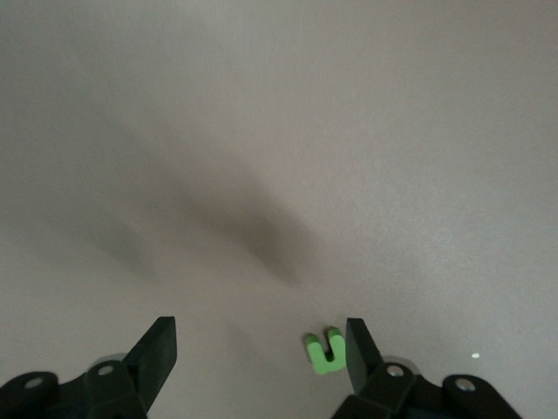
| direct distance the letter near [323, 365]–the spot at [51, 205] | 18.3 centimetres |
| the spot at [485, 233] depth from viewpoint | 19.8 centimetres |
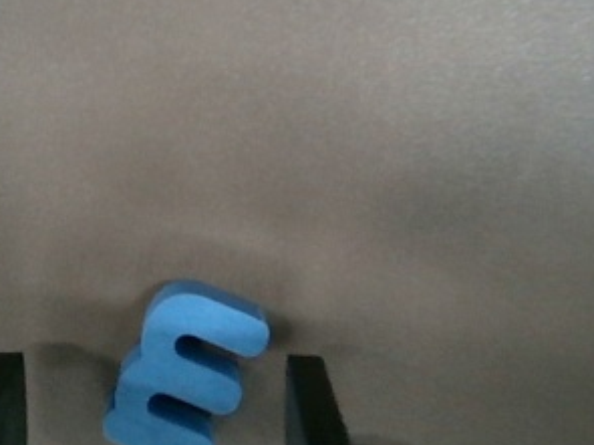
| direct distance the blue E-shaped letter near [184, 379]–the spot at [323, 319] | 3.1 centimetres |
| the blue E-shaped letter near [184, 379] depth from viewpoint | 15.8 centimetres |
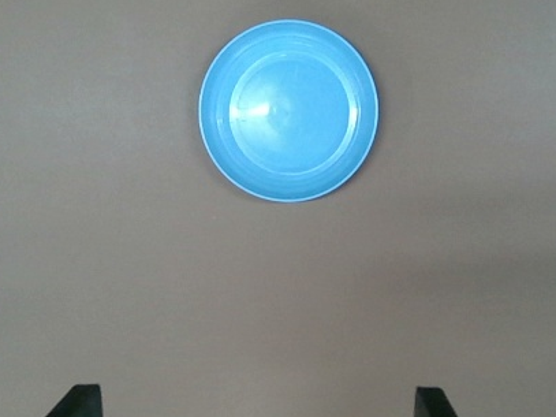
| direct distance the blue plate near [287, 110]–the spot at [493, 334] | 36.2 centimetres |
| the spot at [384, 140] depth from viewpoint | 60.8 centimetres |
